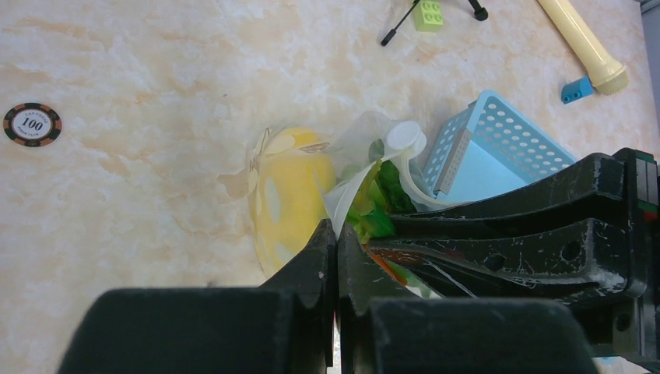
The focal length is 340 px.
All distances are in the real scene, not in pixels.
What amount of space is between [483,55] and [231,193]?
425mm

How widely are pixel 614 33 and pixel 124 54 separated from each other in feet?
2.745

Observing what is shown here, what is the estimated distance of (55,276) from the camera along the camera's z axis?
0.283 metres

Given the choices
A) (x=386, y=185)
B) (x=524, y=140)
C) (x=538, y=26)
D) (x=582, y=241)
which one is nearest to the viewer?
(x=582, y=241)

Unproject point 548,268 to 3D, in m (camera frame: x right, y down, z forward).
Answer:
(0.078, 0.030, 0.122)

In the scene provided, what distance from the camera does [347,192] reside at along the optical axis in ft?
0.488

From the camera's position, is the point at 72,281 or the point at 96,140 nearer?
the point at 72,281

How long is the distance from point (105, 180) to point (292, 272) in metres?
0.299

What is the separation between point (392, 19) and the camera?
18.03 inches

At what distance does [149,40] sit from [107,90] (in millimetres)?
68

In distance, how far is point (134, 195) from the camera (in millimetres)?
314

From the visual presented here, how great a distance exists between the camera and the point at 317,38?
41.2 cm

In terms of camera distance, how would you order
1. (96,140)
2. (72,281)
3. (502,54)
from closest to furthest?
1. (72,281)
2. (96,140)
3. (502,54)

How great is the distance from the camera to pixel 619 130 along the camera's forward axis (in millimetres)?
604

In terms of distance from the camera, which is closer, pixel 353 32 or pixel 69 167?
pixel 69 167

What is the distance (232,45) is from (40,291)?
0.963 feet

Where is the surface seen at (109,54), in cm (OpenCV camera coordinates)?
(-22.1, -12.9, 32.6)

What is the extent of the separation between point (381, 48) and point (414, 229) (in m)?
0.329

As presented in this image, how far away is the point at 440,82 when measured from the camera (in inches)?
18.49

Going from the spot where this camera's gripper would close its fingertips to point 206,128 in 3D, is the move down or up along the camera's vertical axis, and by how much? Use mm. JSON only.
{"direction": "up", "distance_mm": 80}

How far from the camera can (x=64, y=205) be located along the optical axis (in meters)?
0.294

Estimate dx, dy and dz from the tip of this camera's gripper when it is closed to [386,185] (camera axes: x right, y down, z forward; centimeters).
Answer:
(3.0, -2.0, 5.2)

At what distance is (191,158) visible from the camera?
338 mm

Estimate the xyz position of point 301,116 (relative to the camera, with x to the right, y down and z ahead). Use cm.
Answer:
(-3.9, -8.1, 38.8)

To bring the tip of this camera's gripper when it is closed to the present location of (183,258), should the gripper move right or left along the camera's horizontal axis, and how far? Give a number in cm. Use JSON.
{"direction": "left", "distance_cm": 14.6}

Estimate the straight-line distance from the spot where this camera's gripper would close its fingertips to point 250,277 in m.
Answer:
0.221
